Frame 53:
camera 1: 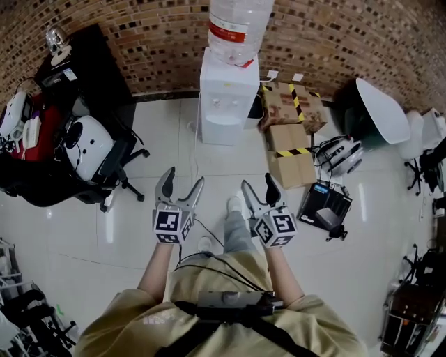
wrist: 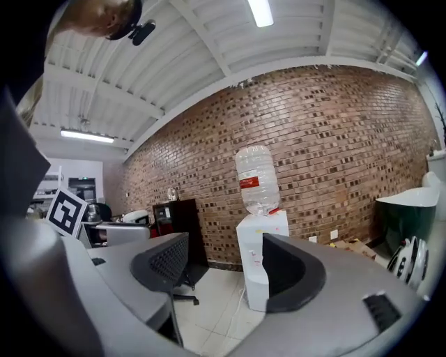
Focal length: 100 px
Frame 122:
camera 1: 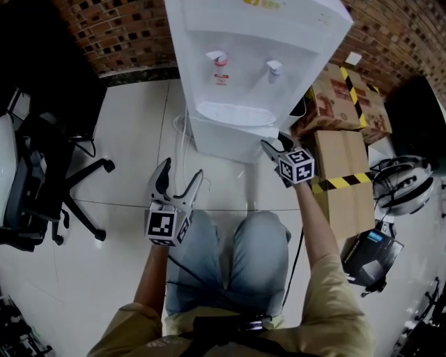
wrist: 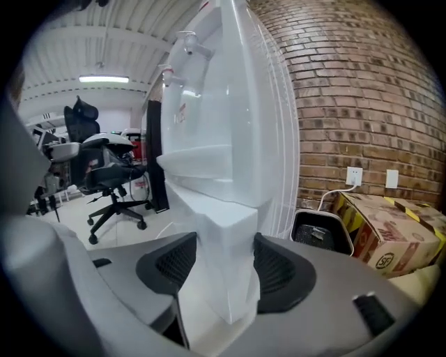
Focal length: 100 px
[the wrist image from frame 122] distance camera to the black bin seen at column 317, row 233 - 30.7 centimetres
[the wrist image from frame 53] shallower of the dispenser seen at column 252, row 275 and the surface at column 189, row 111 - the dispenser seen at column 252, row 275
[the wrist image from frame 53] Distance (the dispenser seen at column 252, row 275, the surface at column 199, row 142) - 148.2 centimetres
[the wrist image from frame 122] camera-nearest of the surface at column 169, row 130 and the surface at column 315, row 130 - the surface at column 169, row 130
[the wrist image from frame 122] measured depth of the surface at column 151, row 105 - 70.3 centimetres
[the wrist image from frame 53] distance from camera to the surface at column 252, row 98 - 106.1 centimetres
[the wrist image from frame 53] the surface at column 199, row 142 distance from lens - 133.1 centimetres
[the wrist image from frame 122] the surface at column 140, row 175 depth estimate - 69.8 centimetres
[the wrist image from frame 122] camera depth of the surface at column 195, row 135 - 18.3 centimetres
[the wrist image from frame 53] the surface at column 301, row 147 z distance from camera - 88.3 centimetres
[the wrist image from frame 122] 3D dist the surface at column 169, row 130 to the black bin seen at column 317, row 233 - 62.3 centimetres
